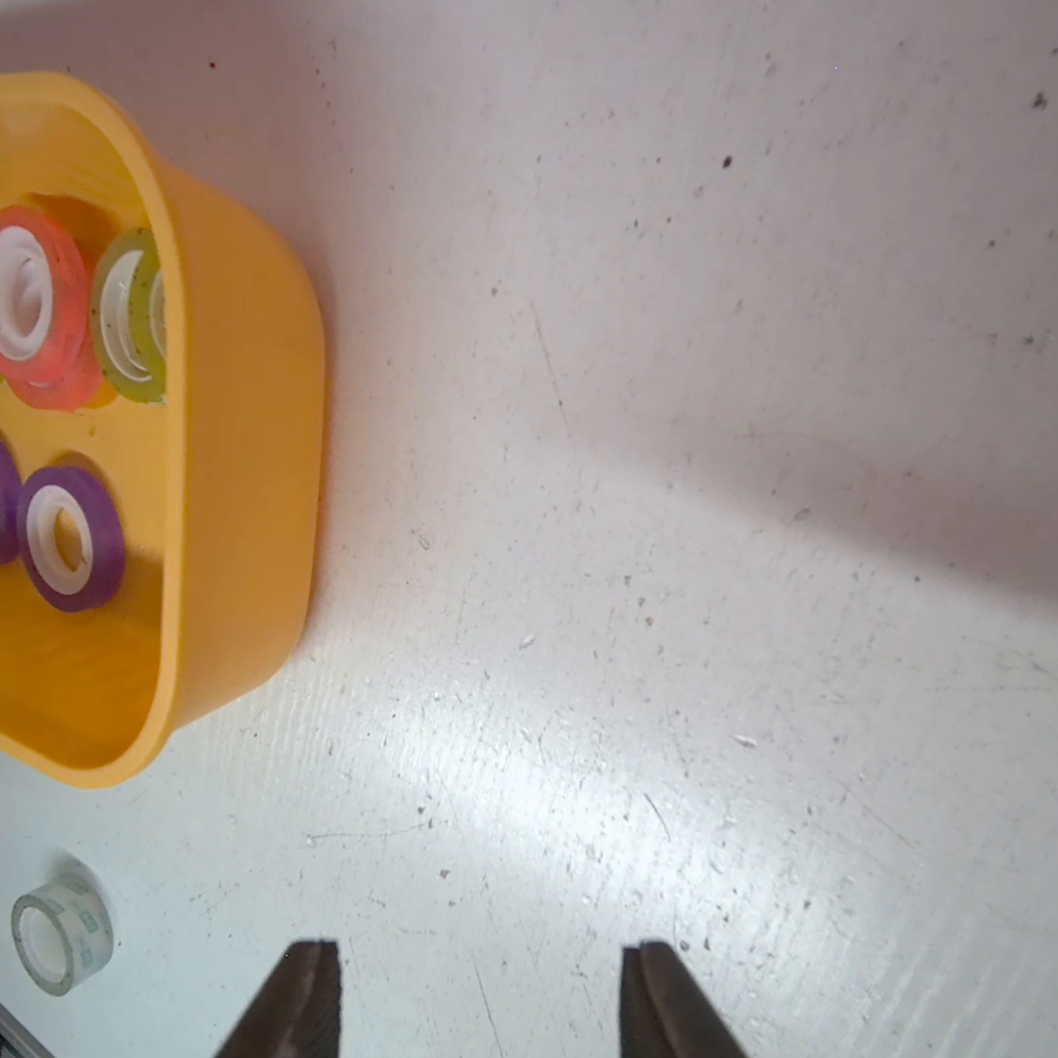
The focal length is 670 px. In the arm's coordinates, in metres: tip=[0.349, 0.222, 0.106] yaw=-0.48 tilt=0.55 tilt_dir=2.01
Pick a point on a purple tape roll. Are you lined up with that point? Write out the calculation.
Purple tape roll: at (67, 493)
Spot straight below the gripper: (658, 757)
Gap right in the picture ≈ -0.226 m
Gap up in the picture ≈ 0.063 m
Picture right, in the arm's axes = (cos(yaw), sin(yaw)) = (cos(-0.48), sin(-0.48)) = (0.887, -0.462)
Picture up, in the arm's axes = (-sin(yaw), cos(yaw)) = (0.462, 0.887)
Move = gap right × picture right + gap up × picture up = -0.226 × (0.887, -0.462) + 0.063 × (0.462, 0.887) = (-0.171, 0.160) m
Goal = tip + move = (0.349, 0.222) + (-0.171, 0.160) = (0.178, 0.382) m
Distance to move = √((-0.171)² + 0.160²) = 0.234 m
Lined up (within 0.02 m)? 0.234 ≥ 0.02, so no
